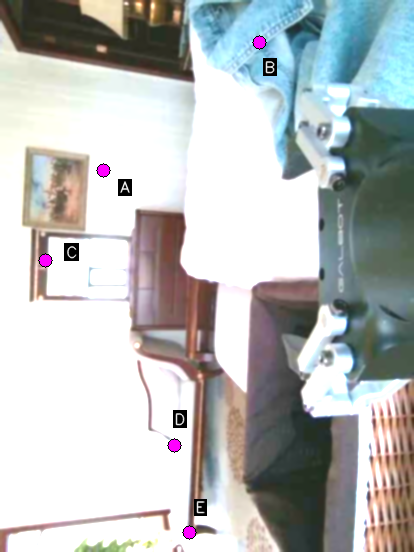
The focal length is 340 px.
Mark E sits 3.1 meters from the camera.
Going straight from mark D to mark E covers 0.8 meters.
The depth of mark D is 3.4 meters.
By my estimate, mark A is 3.7 meters from the camera.
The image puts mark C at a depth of 3.5 meters.
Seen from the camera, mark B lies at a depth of 0.4 meters.
